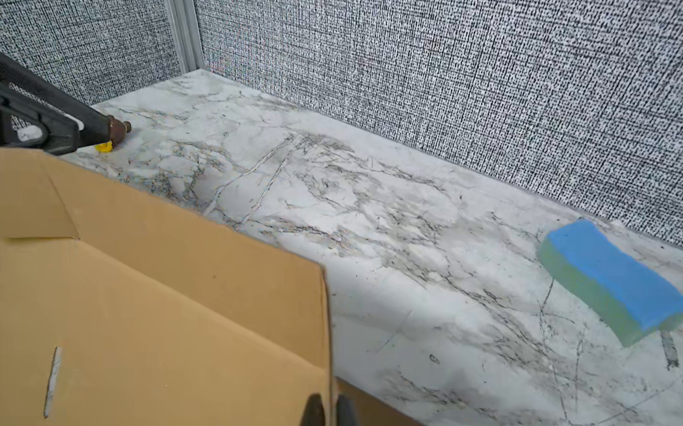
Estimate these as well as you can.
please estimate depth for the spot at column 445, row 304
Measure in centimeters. That's 31.9 centimeters.
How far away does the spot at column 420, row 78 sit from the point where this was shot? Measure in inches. 20.4 inches.
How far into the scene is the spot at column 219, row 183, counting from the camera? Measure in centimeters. Maybe 43.9 centimeters.
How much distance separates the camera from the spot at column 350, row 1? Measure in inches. 20.7 inches, roughly.
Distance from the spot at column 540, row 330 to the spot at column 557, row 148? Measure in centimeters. Roughly 25.4 centimeters.
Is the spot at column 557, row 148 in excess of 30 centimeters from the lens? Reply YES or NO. YES.
